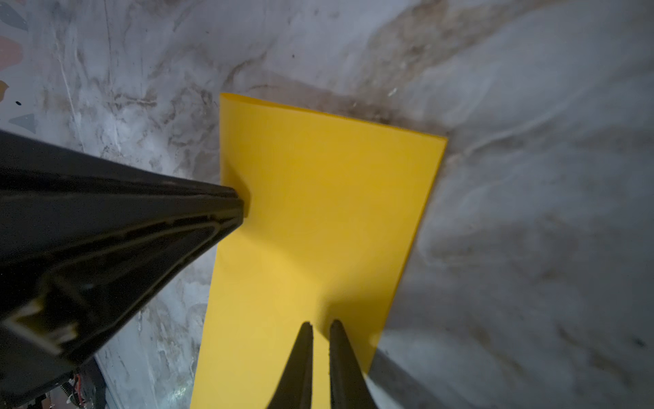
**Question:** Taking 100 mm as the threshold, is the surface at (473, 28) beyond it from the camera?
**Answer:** no

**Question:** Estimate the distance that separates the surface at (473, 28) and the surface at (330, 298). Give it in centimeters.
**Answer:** approximately 10 cm

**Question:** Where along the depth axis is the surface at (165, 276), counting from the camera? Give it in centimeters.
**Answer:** approximately 10 cm

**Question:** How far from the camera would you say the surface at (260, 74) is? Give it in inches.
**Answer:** approximately 4 in

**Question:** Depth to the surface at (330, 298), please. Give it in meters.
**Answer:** approximately 0.09 m

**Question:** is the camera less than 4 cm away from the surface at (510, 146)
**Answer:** no

